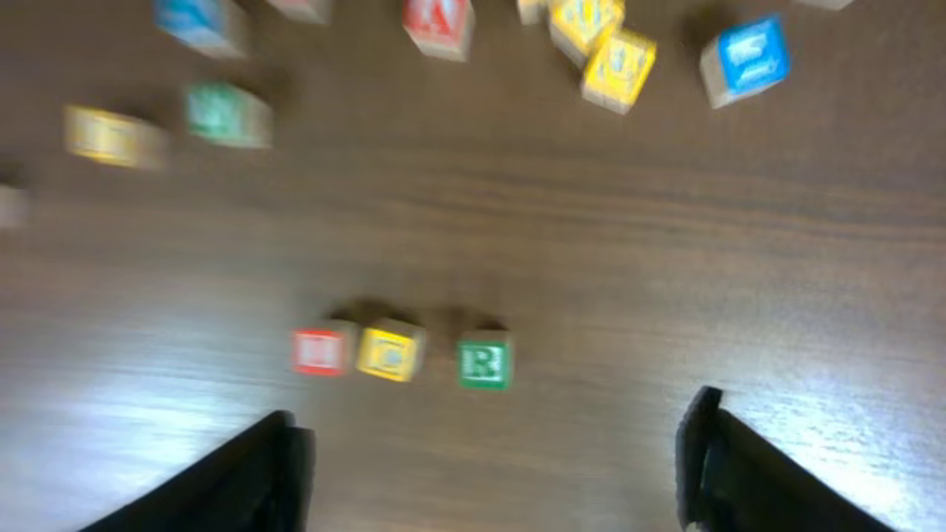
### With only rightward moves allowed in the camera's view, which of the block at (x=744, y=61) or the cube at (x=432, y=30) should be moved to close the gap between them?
The cube.

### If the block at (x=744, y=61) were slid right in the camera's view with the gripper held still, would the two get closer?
No.

